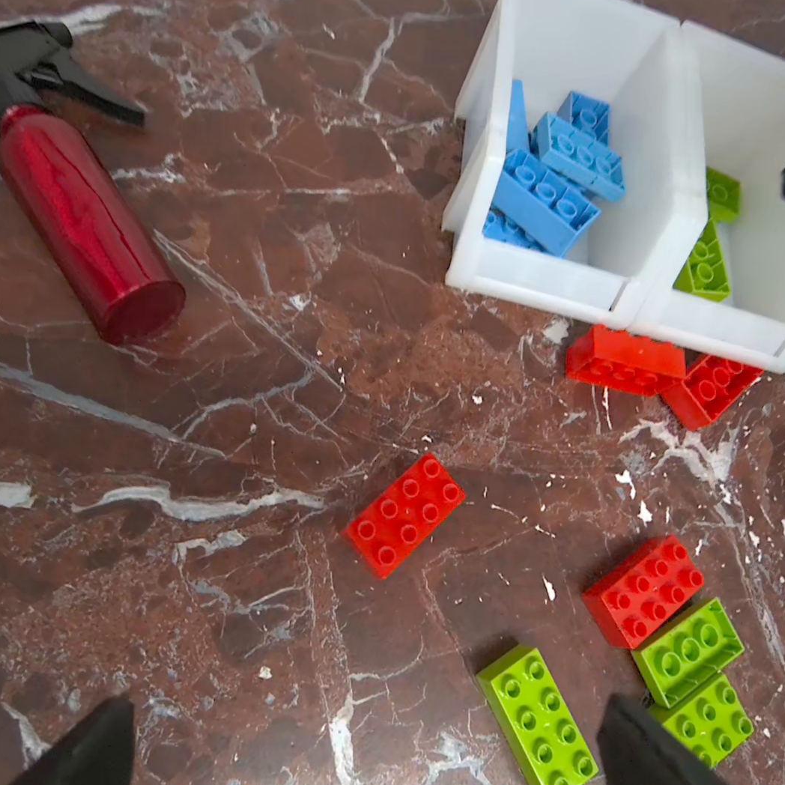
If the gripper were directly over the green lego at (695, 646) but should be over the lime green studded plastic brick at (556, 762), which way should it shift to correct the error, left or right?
left
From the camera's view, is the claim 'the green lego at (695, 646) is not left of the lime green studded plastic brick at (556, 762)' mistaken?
no
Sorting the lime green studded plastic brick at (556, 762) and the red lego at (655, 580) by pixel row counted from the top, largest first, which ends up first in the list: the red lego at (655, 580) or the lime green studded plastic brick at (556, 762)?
the lime green studded plastic brick
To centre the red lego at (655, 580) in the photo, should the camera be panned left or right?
right
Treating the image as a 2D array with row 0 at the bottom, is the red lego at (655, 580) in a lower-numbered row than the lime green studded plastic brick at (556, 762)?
no
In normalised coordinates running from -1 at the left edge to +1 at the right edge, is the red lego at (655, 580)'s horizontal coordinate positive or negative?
positive
